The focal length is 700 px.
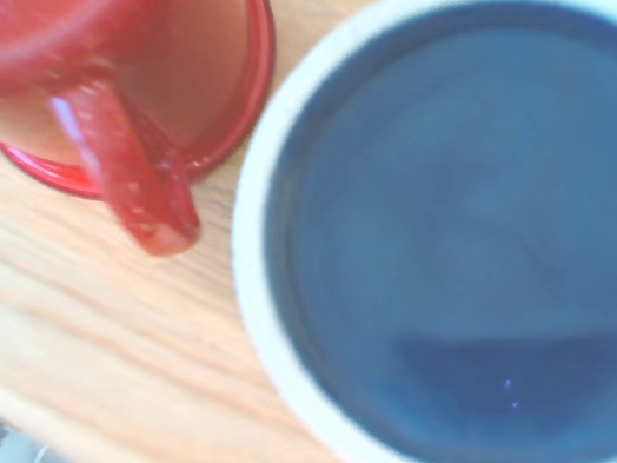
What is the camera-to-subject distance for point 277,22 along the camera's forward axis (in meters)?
0.209

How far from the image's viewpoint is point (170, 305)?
0.667 feet

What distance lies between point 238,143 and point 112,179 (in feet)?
0.214

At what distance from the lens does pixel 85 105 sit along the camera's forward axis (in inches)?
5.47

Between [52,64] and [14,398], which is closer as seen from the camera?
[52,64]

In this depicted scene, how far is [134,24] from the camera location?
0.459 ft

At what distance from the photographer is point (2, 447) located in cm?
48.3

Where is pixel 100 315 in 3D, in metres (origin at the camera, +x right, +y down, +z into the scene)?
(-0.059, 0.024, 0.204)

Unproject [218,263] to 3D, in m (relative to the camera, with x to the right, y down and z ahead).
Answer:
(-0.026, 0.009, 0.204)

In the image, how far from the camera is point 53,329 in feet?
0.671

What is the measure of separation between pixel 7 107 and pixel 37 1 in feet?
0.072

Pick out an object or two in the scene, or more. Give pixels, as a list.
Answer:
- mug (489, 233)

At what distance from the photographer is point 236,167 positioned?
0.206 meters

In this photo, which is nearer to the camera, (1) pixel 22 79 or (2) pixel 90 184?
(1) pixel 22 79

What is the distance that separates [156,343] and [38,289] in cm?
3.7

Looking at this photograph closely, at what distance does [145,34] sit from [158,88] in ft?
0.058

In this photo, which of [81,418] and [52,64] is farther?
[81,418]

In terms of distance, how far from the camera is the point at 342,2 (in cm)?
20.9
